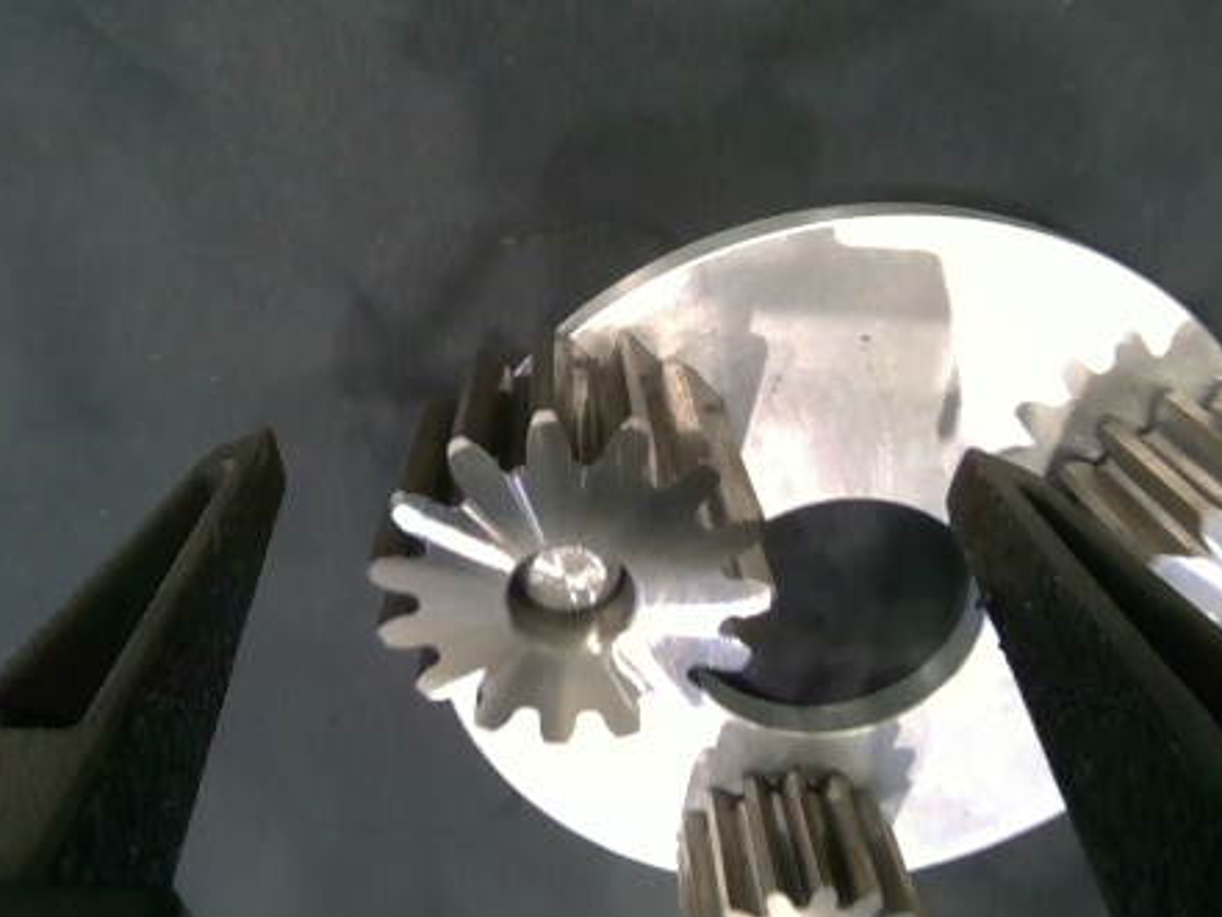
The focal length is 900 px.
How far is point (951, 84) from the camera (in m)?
0.12
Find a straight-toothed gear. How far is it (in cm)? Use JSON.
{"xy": [799, 901], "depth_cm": 15.0}
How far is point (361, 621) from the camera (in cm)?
16.3
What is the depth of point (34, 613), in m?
0.16
